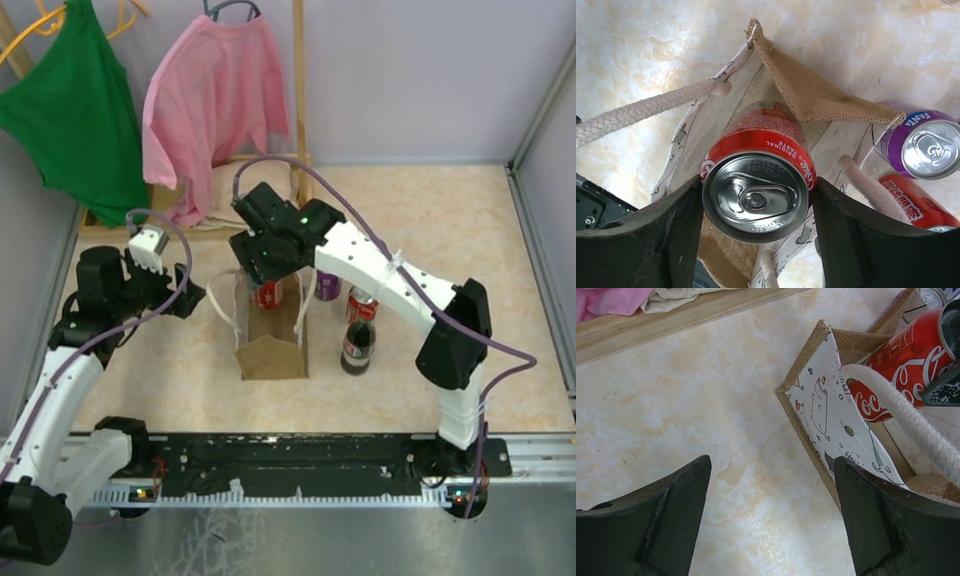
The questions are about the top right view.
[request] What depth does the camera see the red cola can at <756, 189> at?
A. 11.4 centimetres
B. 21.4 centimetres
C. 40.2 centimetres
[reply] A. 11.4 centimetres
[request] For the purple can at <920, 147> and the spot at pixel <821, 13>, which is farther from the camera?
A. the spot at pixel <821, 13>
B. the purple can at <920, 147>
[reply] A. the spot at pixel <821, 13>
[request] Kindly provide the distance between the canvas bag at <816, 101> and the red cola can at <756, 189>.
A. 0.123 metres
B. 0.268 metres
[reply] A. 0.123 metres
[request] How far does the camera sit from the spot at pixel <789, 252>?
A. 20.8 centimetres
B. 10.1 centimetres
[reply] A. 20.8 centimetres
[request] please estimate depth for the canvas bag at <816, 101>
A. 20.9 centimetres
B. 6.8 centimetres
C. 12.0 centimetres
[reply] A. 20.9 centimetres
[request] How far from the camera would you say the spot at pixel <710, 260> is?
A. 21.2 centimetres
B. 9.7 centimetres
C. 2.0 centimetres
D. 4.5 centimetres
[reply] A. 21.2 centimetres
